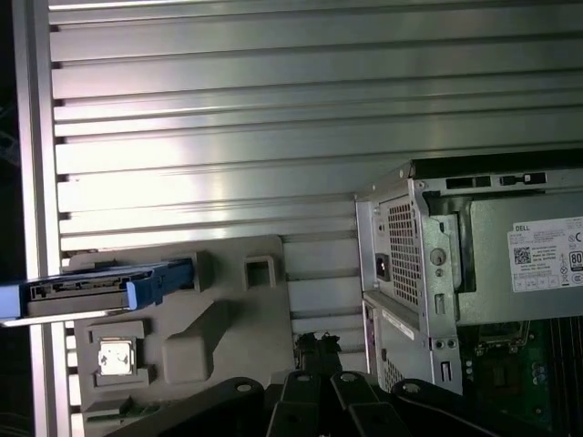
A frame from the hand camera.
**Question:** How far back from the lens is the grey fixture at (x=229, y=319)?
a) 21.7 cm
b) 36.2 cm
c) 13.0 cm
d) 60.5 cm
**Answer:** b

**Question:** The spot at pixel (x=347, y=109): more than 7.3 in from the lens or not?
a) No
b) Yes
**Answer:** b

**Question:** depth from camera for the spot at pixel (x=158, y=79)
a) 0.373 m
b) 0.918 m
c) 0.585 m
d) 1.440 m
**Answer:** a

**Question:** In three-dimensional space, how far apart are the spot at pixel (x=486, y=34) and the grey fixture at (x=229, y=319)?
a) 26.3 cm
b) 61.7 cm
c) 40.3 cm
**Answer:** c

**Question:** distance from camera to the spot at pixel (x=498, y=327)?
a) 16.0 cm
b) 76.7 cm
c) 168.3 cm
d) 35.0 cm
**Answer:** d

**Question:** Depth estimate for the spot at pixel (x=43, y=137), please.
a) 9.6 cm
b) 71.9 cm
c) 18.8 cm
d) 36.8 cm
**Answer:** d

